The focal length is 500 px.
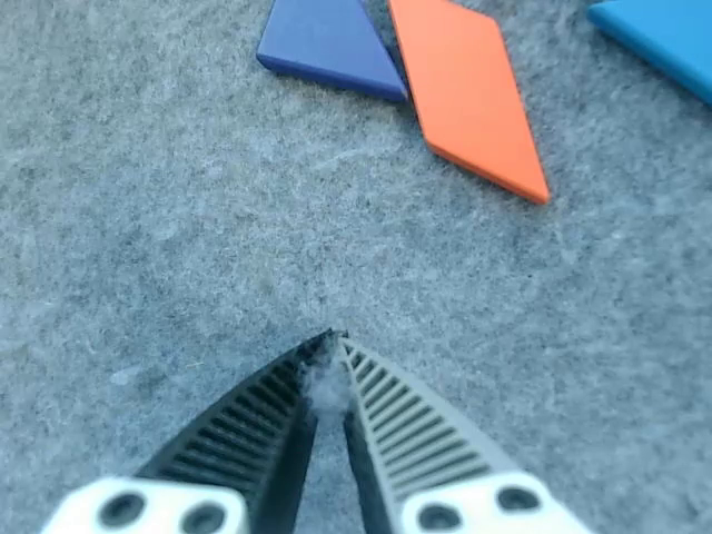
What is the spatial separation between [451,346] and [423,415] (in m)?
0.040

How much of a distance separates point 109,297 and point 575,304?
0.459 ft

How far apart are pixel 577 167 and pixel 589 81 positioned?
2.2 centimetres

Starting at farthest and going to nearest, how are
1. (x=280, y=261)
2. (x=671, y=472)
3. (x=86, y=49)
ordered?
(x=86, y=49) > (x=280, y=261) > (x=671, y=472)

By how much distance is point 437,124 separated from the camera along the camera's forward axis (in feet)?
0.423

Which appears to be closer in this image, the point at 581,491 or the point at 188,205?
the point at 581,491

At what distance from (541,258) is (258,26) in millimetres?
110

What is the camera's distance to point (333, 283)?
143 mm

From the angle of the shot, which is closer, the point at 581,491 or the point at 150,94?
the point at 581,491

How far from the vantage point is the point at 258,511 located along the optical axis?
3.04 inches

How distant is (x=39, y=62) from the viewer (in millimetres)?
181

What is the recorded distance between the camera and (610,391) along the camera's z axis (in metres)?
0.121

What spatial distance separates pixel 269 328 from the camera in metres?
0.147

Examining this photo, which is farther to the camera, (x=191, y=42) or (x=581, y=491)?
(x=191, y=42)

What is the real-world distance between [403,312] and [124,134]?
0.363ft

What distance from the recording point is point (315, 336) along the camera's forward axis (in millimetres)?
142

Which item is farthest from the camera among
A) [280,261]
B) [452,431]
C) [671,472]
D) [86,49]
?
[86,49]

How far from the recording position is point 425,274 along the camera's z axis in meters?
0.136

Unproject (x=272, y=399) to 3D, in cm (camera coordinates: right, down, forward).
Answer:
(-1.7, 2.7, 10.5)

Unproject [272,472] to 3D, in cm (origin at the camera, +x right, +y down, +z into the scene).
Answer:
(-1.4, 3.5, 8.5)

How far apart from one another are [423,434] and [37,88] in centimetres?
18.1

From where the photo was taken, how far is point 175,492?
74 millimetres

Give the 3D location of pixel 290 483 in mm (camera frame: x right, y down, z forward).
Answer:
(-12, 41, 96)
